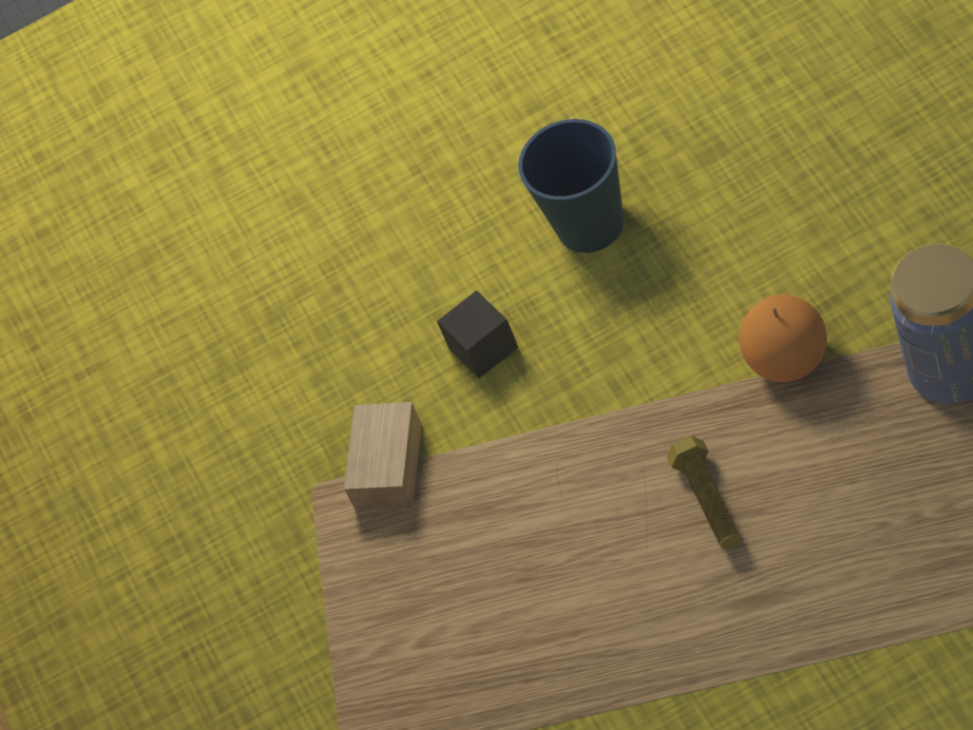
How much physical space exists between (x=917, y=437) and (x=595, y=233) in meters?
0.297

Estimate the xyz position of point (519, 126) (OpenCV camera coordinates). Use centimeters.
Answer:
(2.5, -18.3, 264.4)

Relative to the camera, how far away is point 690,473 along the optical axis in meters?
2.412

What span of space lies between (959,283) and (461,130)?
0.485m

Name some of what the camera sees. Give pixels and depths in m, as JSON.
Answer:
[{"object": "cup", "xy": [575, 182], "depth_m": 2.574}]

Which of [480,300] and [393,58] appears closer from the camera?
[480,300]

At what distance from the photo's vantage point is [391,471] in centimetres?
245.8

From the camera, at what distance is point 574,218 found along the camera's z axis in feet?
8.250

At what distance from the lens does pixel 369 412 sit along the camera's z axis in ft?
8.175

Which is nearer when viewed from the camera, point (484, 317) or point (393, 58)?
point (484, 317)

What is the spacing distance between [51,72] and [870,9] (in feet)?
2.184

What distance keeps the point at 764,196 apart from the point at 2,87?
2.138 ft

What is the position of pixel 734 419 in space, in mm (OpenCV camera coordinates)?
(177, 39, 2451)

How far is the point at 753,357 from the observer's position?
2427 mm

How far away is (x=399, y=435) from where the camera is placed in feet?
8.116

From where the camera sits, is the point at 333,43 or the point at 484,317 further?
the point at 333,43

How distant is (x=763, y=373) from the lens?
2.433m

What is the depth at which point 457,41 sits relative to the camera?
270.6 cm
